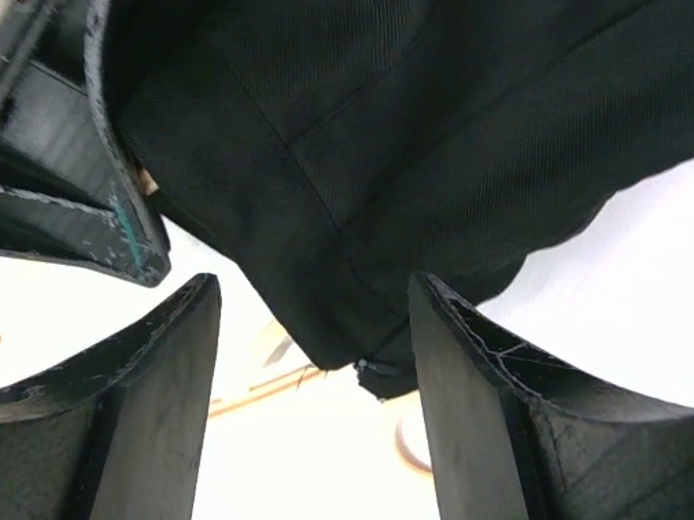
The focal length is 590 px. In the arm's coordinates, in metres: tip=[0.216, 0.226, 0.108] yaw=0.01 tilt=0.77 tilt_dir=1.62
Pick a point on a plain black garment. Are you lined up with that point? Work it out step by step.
Plain black garment: at (417, 61)
Spot straight below the gripper: (321, 240)
Gap right in the picture: about 0.034 m
Gap up in the picture: about 0.064 m
Picture right, in the arm's axes = (cos(yaw), sin(yaw)) = (cos(0.01), sin(0.01)) = (1.000, 0.010)
Picture up, in the arm's axes = (-sin(yaw), cos(yaw)) = (-0.010, 1.000)
Move = gap right * picture right + gap up * picture up = 0.034 * (1.000, 0.010) + 0.064 * (-0.010, 1.000) = (0.033, 0.064) m
New position = tip + move = (0.216, 0.226) + (0.033, 0.064) = (0.249, 0.290) m
Length of the move = sqrt(0.033^2 + 0.064^2) = 0.072 m
Lined up (within 0.02 m)? 0.072 >= 0.02, so no
